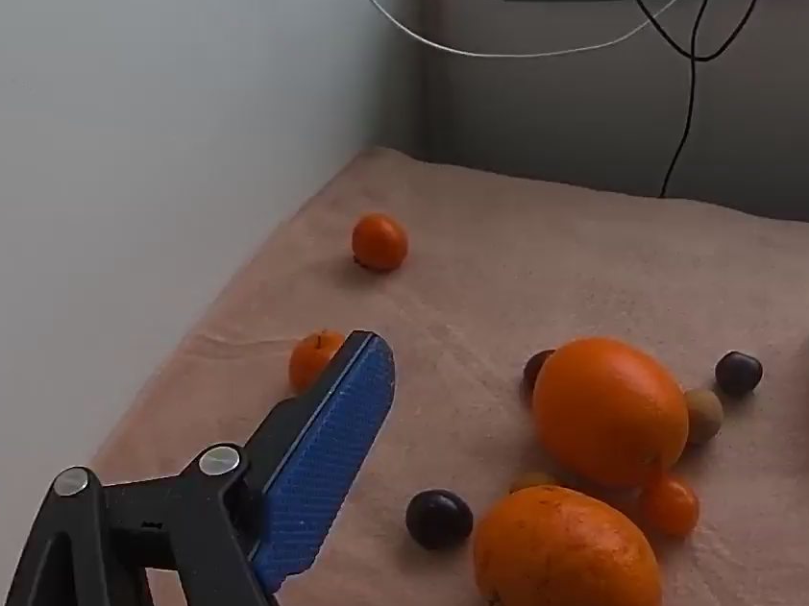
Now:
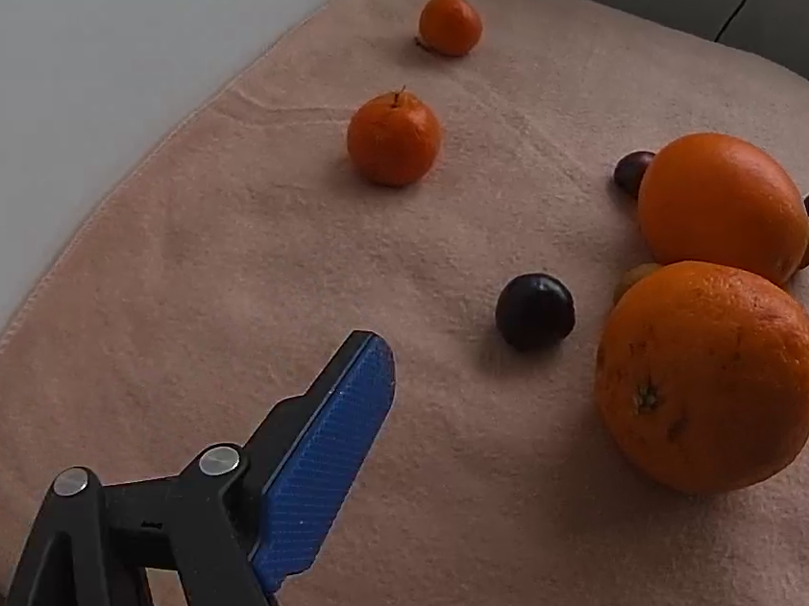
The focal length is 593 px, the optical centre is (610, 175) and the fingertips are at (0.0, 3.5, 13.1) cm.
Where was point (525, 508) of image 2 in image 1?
out of view
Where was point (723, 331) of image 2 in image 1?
[535, 560]
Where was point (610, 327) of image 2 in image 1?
[479, 542]
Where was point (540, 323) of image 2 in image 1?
[442, 529]
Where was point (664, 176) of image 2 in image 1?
[544, 390]
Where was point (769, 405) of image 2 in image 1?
out of view
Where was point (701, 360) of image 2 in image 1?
[521, 581]
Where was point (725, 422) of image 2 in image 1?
out of view
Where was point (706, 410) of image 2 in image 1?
out of view
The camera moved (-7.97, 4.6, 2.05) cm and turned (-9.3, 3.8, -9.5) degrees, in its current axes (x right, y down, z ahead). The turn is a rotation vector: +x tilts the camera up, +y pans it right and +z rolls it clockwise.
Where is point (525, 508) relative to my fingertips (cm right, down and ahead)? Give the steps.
In image 1: out of view, so can't triangulate
Depth by eye ~ 15.3 cm
Right of the camera ~ -2.5 cm
Down from the camera ~ 9.8 cm
Offset = (right, down, depth) - fingertips = (-2.5, 9.8, 15.3) - (0.0, 3.5, 13.1) = (-2.5, 6.3, 2.2) cm
Between the fingers? no
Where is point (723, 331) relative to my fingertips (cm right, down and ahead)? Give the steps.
In image 1: (535, 560)
Lens distortion: too large to triangulate
Depth by eye ~ 14.7 cm
Right of the camera ~ 2.9 cm
Down from the camera ~ 4.0 cm
Offset = (right, down, depth) - fingertips = (2.9, 4.0, 14.7) - (0.0, 3.5, 13.1) = (2.9, 0.5, 1.6) cm
Between the fingers? maybe
